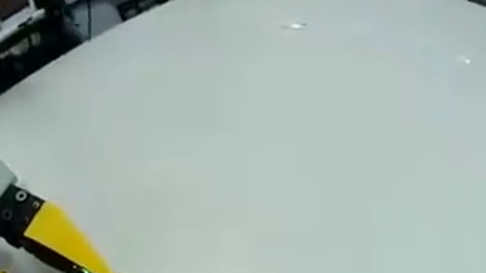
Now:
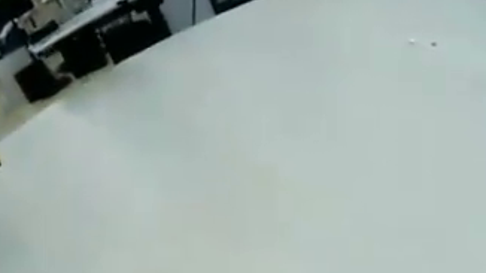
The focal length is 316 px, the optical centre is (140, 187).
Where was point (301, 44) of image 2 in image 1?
[177, 44]
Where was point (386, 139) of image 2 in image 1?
[231, 108]
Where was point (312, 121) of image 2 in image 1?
[167, 105]
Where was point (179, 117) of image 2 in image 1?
[60, 119]
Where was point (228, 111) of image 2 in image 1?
[100, 108]
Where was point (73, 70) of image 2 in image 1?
out of view
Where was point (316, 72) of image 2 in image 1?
[182, 65]
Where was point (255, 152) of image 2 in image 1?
[114, 136]
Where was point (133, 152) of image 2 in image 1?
[21, 152]
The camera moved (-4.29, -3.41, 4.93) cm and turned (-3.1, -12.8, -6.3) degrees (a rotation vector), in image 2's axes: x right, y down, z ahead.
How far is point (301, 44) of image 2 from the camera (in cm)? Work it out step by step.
Same point in image 1: (177, 44)
Lens distortion: too large to triangulate
Depth ~ 35.7 cm
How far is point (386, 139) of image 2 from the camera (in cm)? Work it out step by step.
Same point in image 1: (231, 108)
Lens distortion: too large to triangulate
Depth ~ 18.2 cm
